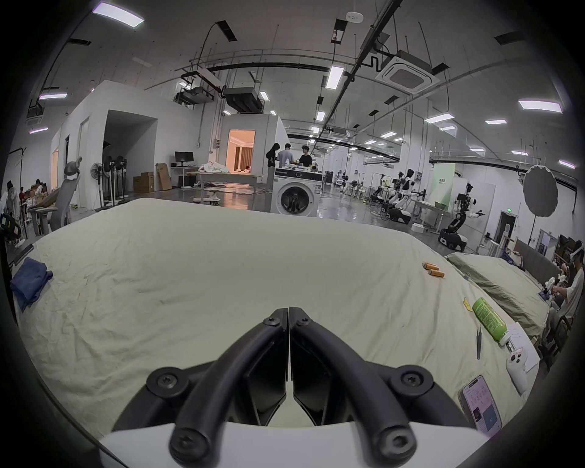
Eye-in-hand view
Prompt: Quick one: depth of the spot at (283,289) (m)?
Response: 0.38 m.

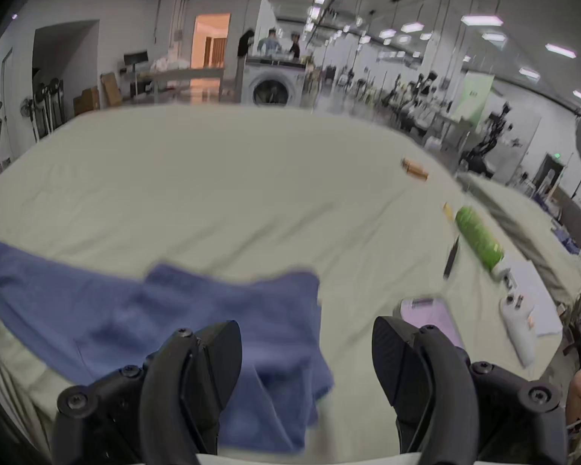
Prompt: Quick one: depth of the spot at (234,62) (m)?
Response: 4.91 m.

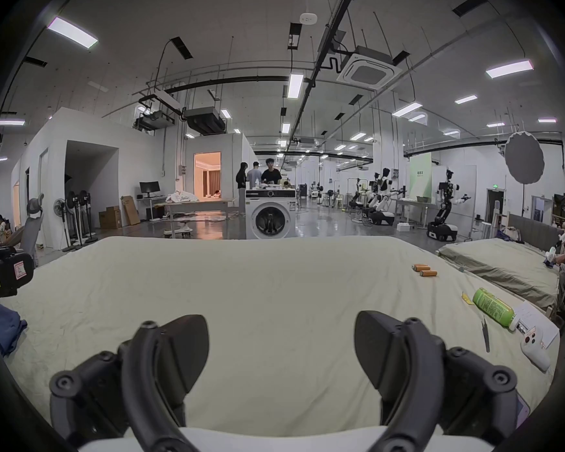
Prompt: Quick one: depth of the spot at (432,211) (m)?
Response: 3.96 m.

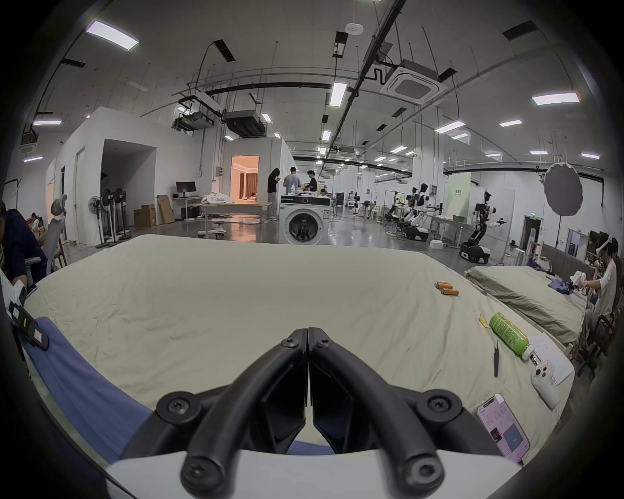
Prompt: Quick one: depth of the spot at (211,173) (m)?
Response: 5.72 m.

